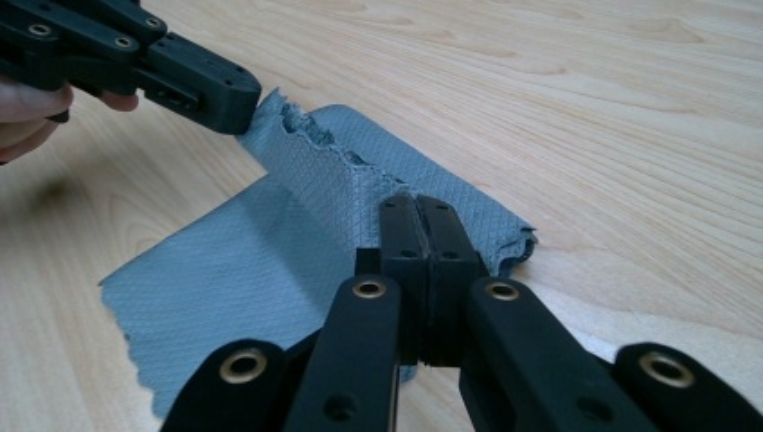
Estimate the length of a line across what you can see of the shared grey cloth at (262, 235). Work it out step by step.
True size ≈ 15.8 cm
Edges: (106, 301), (436, 164)
Size in the image = √((436 - 106)² + (301 - 164)²) = 357 px
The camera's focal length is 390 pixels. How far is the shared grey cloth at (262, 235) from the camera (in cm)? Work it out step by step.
Distance from the camera = focal length · true size / size in the image = 390 · 15.8 / 357 = 17.3 cm
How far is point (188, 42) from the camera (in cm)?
15.6
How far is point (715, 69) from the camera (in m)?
0.201
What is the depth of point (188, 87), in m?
0.150
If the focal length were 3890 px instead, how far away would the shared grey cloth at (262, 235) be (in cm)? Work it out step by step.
Distance from the camera = focal length · true size / size in the image = 3890 · 15.8 / 357 = 172.2 cm
